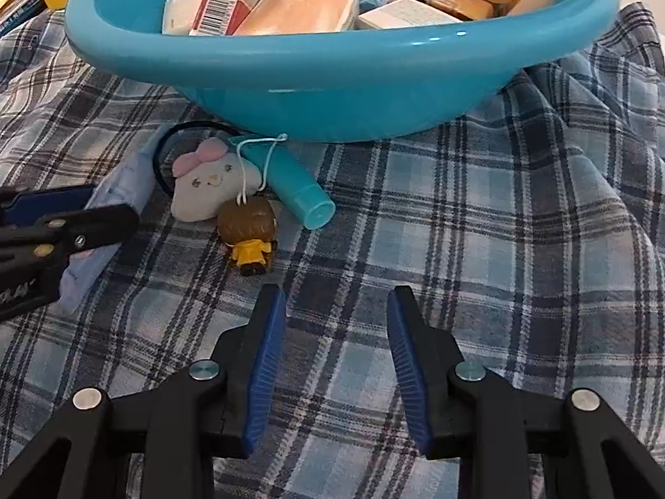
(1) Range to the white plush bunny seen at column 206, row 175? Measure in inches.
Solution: Depth: 7.1 in.
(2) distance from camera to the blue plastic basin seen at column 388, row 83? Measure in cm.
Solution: The blue plastic basin seen at column 388, row 83 sits about 11.1 cm away.
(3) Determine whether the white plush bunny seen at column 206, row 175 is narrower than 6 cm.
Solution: Yes
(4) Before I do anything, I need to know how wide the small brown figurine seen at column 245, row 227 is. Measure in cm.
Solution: roughly 2.5 cm
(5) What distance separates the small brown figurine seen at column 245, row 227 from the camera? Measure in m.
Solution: The camera is 0.173 m from the small brown figurine seen at column 245, row 227.
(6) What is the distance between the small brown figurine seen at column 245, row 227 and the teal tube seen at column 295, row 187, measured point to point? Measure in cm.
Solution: My estimate is 3.0 cm.
